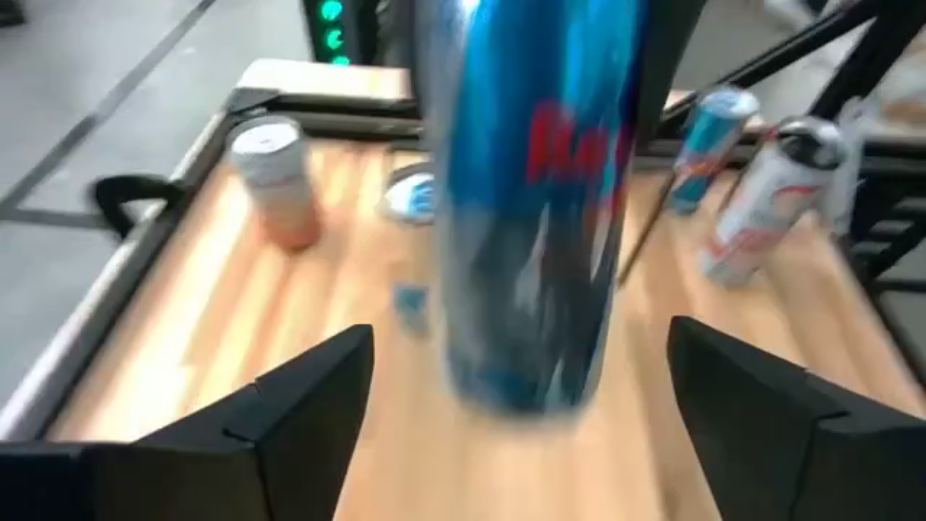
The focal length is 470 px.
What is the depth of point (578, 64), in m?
0.089
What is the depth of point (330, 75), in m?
0.696
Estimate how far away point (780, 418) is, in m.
0.069
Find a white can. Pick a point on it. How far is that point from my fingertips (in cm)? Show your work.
Where the fingertips would meet: pixel (509, 346), depth ≈ 11.0 cm
White can: pixel (268, 146), depth ≈ 40.1 cm
Forward = object depth − fingertip depth = 40.1 − 11.0 = 29.1 cm
Right of the fingertips ≈ -18.0 cm
Down from the fingertips ≈ -12.0 cm
Straight-line distance = √(forward² + right² + down²) = √(29.1² + (-18.0)² + (-12.0)²) = 36.3 cm
